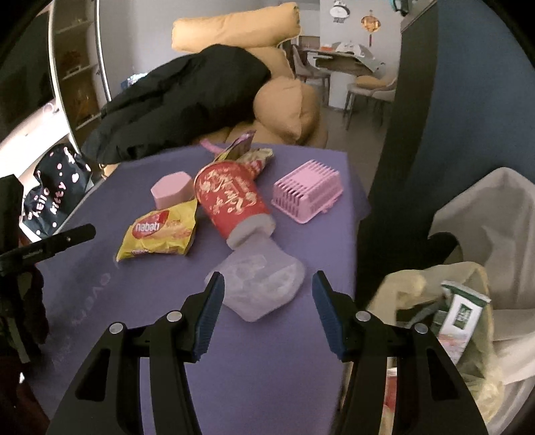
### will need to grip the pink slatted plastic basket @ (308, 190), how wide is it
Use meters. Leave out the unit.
0.061

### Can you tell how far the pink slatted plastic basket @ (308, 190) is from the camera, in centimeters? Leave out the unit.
22.1

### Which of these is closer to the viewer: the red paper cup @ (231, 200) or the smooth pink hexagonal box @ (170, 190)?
red paper cup

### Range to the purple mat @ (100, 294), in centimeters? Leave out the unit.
17.6

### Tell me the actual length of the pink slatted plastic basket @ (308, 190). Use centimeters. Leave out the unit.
8.7

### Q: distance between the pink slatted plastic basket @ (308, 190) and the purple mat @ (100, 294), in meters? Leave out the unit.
0.277

